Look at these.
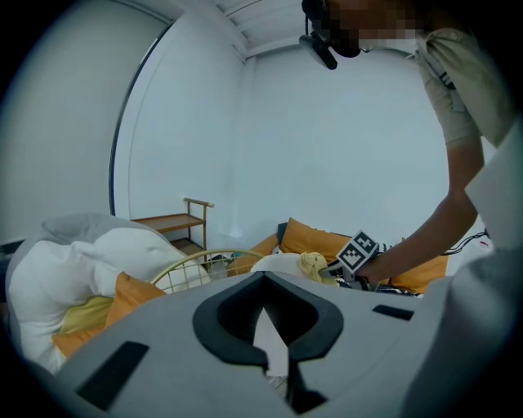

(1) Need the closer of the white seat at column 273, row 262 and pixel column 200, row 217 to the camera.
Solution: The white seat at column 273, row 262.
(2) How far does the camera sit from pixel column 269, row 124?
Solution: 1087 millimetres.
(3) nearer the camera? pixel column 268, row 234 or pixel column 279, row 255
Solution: Pixel column 279, row 255.
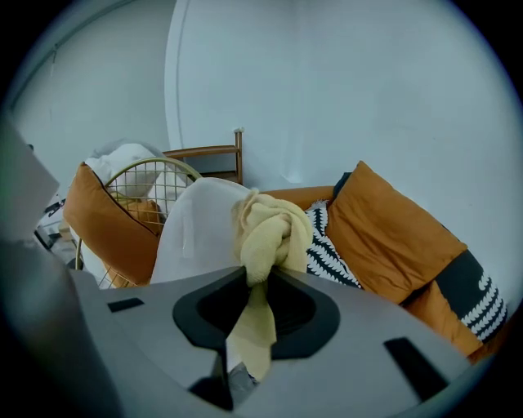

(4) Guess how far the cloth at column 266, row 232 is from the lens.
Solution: 104 millimetres.
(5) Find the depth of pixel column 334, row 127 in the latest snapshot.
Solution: 609 millimetres.
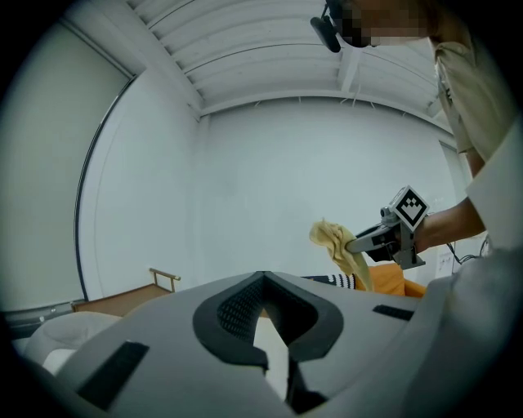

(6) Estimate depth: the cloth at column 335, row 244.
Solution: 250 millimetres.
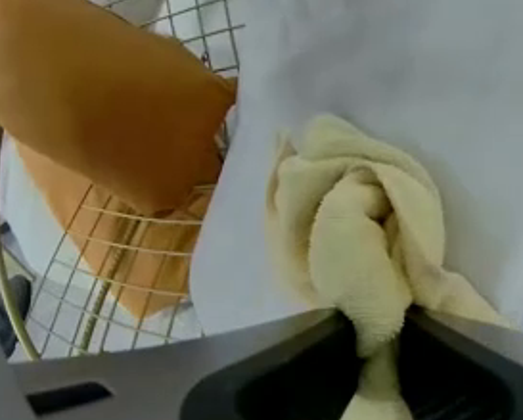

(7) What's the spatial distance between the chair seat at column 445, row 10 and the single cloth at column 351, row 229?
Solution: 113 millimetres.
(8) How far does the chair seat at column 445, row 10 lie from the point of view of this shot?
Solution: 97 millimetres.
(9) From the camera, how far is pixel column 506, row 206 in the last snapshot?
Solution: 85 millimetres.
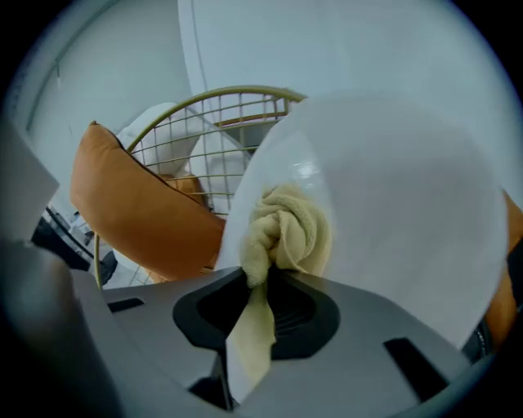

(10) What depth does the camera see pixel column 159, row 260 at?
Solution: 164 millimetres.
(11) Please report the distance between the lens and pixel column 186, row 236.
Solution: 178 millimetres.
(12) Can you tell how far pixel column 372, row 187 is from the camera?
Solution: 74 millimetres.
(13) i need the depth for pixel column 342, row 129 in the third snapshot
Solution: 1141 millimetres.
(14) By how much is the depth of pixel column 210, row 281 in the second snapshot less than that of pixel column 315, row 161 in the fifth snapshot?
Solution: 32 millimetres.
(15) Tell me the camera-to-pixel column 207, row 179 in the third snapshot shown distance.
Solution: 1367 millimetres.
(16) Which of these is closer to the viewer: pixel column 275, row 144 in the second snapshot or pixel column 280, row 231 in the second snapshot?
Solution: Pixel column 280, row 231 in the second snapshot.
